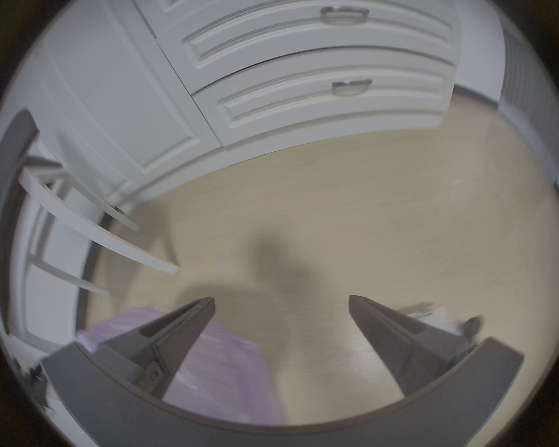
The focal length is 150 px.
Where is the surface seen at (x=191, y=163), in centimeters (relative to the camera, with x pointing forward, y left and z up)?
(46.9, 31.2, 21.6)

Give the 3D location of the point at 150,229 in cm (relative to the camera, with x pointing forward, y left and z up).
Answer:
(47.9, 50.3, -2.3)

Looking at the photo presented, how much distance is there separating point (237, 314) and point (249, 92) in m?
0.503

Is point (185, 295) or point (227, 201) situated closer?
point (185, 295)

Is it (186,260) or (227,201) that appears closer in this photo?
(186,260)

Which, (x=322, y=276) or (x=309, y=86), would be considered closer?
(x=322, y=276)

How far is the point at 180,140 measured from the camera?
0.382 meters

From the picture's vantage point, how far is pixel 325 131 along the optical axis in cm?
41.3

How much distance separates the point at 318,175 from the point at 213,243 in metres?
0.317

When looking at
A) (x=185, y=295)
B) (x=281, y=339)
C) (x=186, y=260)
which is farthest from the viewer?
(x=186, y=260)

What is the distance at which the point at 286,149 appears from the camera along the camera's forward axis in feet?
1.519

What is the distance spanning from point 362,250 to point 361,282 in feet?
0.194

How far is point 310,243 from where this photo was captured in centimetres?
29.3

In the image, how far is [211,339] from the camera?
0.798ft

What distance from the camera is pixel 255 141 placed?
431 mm

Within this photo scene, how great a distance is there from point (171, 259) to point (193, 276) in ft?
0.372

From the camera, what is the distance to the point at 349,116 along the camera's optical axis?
0.362m

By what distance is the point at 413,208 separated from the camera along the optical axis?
0.260 metres

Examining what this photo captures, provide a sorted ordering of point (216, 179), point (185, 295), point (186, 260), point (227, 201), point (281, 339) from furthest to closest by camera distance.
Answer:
1. point (216, 179)
2. point (227, 201)
3. point (186, 260)
4. point (185, 295)
5. point (281, 339)

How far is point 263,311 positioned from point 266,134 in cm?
45.9

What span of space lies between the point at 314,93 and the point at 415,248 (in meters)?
0.423

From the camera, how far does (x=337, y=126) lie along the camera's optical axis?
39.5 cm

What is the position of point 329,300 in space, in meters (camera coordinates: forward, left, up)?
(0.234, -0.086, -0.131)
